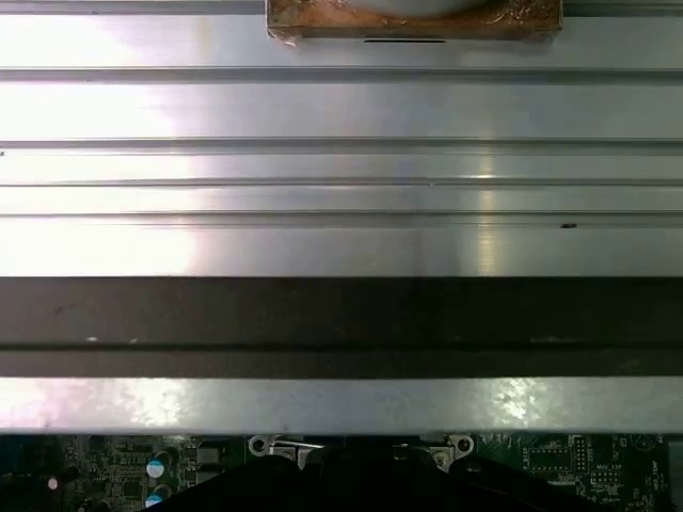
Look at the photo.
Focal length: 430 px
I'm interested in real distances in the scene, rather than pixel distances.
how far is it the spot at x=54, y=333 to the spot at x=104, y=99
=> ~0.127 m
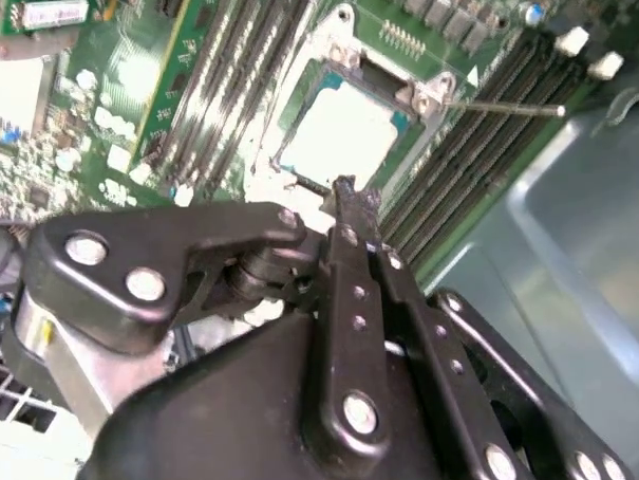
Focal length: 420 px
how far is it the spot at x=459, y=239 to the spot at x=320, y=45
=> ~0.130 m
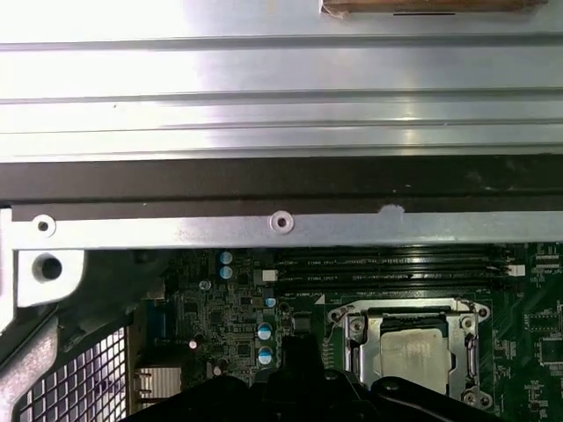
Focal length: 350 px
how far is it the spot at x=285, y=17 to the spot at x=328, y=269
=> ~0.179 m
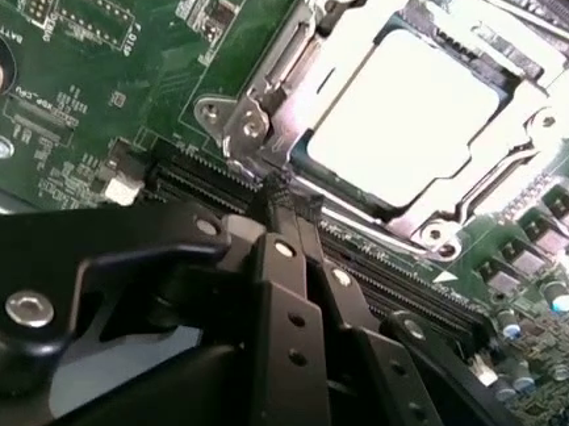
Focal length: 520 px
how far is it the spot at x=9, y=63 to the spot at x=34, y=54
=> ~0.008 m
